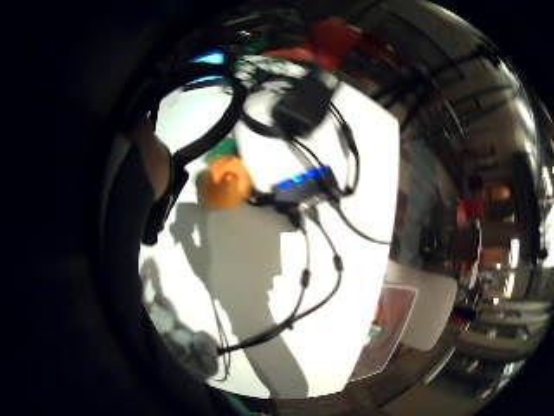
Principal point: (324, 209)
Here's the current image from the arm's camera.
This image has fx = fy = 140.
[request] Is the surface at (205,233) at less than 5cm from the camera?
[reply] Nope
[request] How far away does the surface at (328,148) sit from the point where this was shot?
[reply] Approx. 21.8cm
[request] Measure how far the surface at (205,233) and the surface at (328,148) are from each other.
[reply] Approx. 21.8cm
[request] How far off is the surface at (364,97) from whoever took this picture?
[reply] Approx. 27.2cm
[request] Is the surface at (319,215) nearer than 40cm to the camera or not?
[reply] Yep
